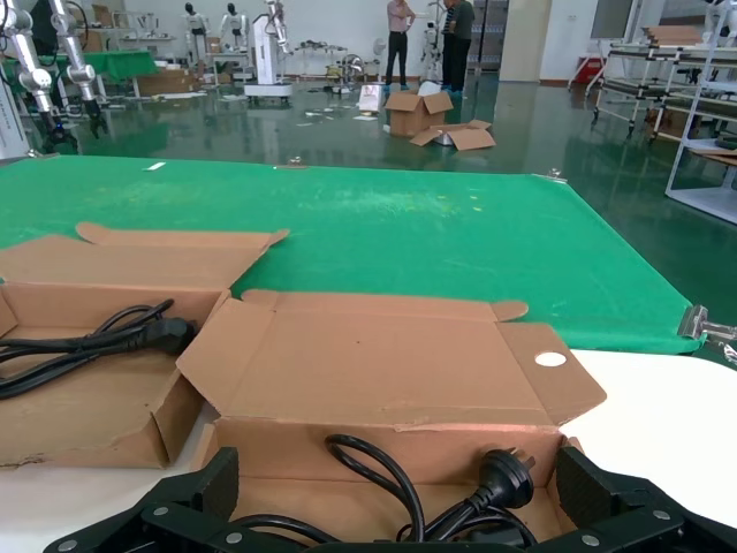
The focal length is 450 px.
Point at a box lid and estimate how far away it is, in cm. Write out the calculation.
Position in the image: (400, 362)
Endpoints: (186, 352), (584, 370)
Size in pixels = √((584 − 186)² + (370 − 352)²) = 398 px
Actual size ≈ 31.1 cm
Distance from the camera = focal length × actual size / size in pixels = 450 × 31.1 / 398 = 35.2 cm
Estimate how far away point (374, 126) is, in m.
4.426
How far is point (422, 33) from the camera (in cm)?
651.3
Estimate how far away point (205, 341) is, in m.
0.363
